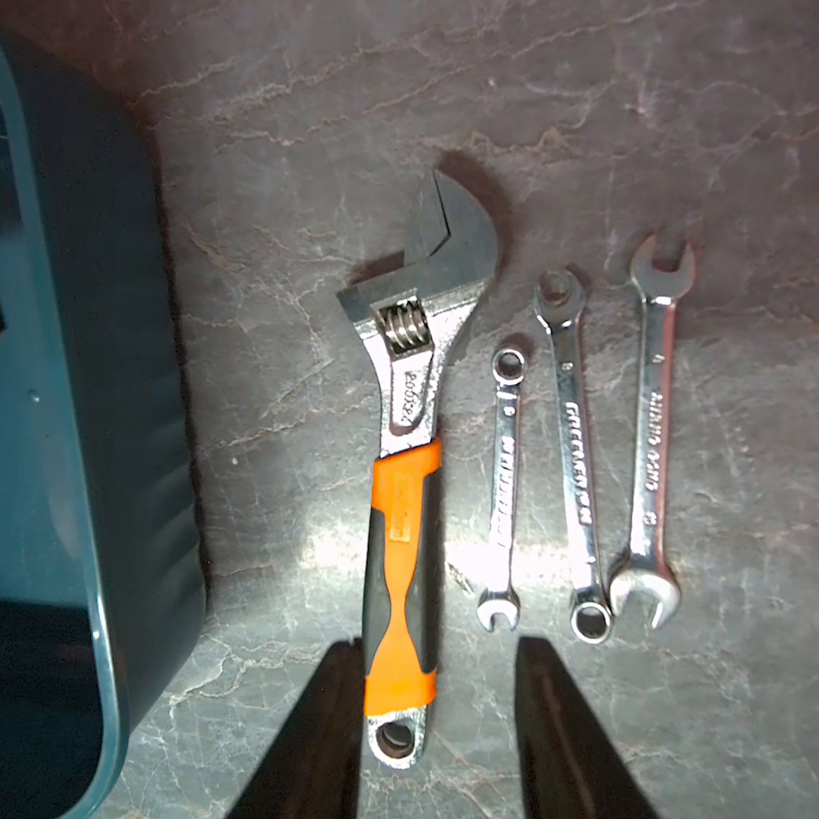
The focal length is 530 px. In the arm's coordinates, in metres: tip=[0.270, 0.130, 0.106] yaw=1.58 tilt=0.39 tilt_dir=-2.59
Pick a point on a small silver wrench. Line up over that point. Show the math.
Small silver wrench: at (642, 572)
Spot straight below the gripper: (493, 489)
Error right in the image ≈ 0.052 m
Error up in the image ≈ -0.022 m
Image right, in the arm's axes = (cos(yaw), sin(yaw)) = (cos(1.58), sin(1.58)) = (-0.009, 1.000)
Image up, in the arm's axes = (-sin(yaw), cos(yaw)) = (-1.000, -0.009)
Move = error right × image right + error up × image up = 0.052 × (-0.009, 1.000) + (-0.022) × (-1.000, -0.009) = (0.022, 0.052) m
Goal = tip + move = (0.270, 0.130) + (0.022, 0.052) = (0.292, 0.182) m
Distance to move = √(0.022² + 0.052²) = 0.056 m
Lined up to begin with (within 0.02 m)? 0.056 ≥ 0.02, so no
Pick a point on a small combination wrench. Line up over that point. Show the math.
Small combination wrench: at (496, 601)
Spot straight below the gripper: (493, 489)
Error right in the image ≈ 0.002 m
Error up in the image ≈ -0.040 m
Image right, in the arm's axes = (cos(yaw), sin(yaw)) = (cos(1.58), sin(1.58)) = (-0.009, 1.000)
Image up, in the arm's axes = (-sin(yaw), cos(yaw)) = (-1.000, -0.009)
Move = error right × image right + error up × image up = 0.002 × (-0.009, 1.000) + (-0.040) × (-1.000, -0.009) = (0.040, 0.002) m
Goal = tip + move = (0.270, 0.130) + (0.040, 0.002) = (0.310, 0.132) m
Distance to move = √(0.040² + 0.002²) = 0.040 m
Lined up to begin with (within 0.02 m)? 0.040 ≥ 0.02, so no
